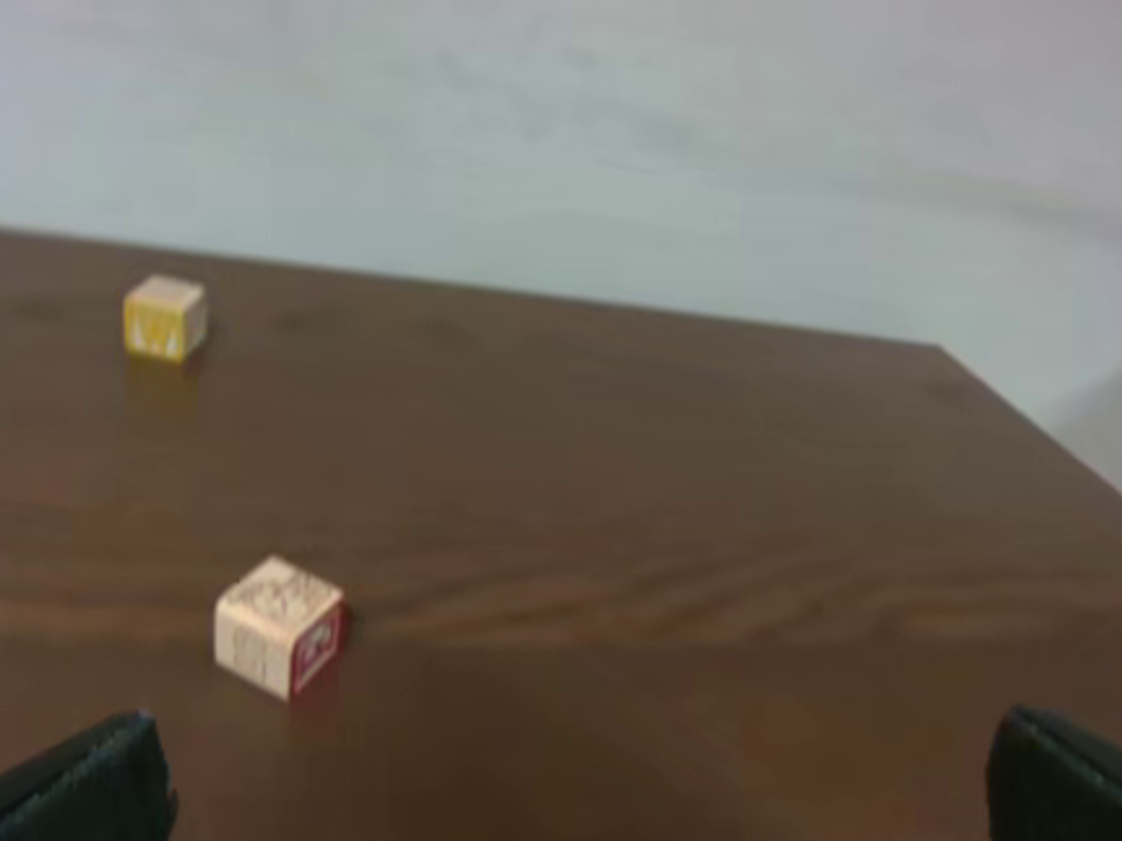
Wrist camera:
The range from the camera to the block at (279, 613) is 10.8 inches.
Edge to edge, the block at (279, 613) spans 1.8 inches.
